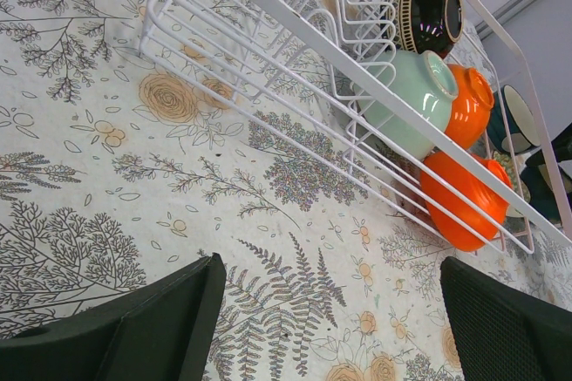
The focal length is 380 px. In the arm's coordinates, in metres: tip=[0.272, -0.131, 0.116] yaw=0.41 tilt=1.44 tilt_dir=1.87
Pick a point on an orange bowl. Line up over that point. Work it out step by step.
Orange bowl: pixel (493, 211)
Spot straight below the gripper: (214, 315)
Offset right in the image ≈ 0.236 m
Offset up in the image ≈ 0.127 m
Image right, in the arm's axes = (cos(yaw), sin(yaw)) = (cos(0.41), sin(0.41)) = (0.917, 0.399)
Image up, in the arm's axes = (-sin(yaw), cos(yaw)) = (-0.399, 0.917)
Move = offset right × image right + offset up × image up = 0.236 × (0.917, 0.399) + 0.127 × (-0.399, 0.917) = (0.166, 0.211) m
New position = tip + move = (0.272, -0.131) + (0.166, 0.211) = (0.438, 0.080) m
Length of the move = √(0.166² + 0.211²) = 0.268 m
Lined up already (within 0.02 m)? 0.268 ≥ 0.02, so no
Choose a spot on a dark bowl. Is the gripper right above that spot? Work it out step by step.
Dark bowl: pixel (429, 19)
Spot straight below the gripper: (214, 315)
Offset right in the image ≈ 0.138 m
Offset up in the image ≈ 0.307 m
Image right, in the arm's axes = (cos(yaw), sin(yaw)) = (cos(0.41), sin(0.41)) = (0.917, 0.399)
Image up, in the arm's axes = (-sin(yaw), cos(yaw)) = (-0.399, 0.917)
Move = offset right × image right + offset up × image up = 0.138 × (0.917, 0.399) + 0.307 × (-0.399, 0.917) = (0.004, 0.337) m
New position = tip + move = (0.272, -0.131) + (0.004, 0.337) = (0.276, 0.206) m
Length of the move = √(0.004² + 0.337²) = 0.337 m
Lined up (within 0.02 m)? 0.337 ≥ 0.02, so no
